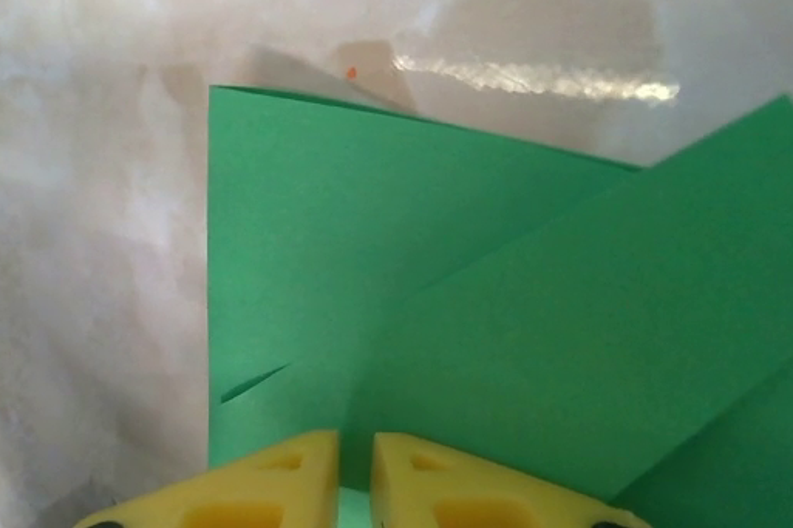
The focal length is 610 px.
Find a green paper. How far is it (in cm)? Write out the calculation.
Pixel: (581, 349)
Edge pixels: (542, 227), (666, 455)
Size in the image = √((666 - 542)² + (455 - 227)²) = 260 px
True size ≈ 2.8 cm
Depth = focal length × true size / size in the image = 610 × 2.8 / 260 = 6.6 cm
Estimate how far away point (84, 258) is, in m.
0.127
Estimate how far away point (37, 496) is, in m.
0.163
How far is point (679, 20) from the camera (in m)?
0.060
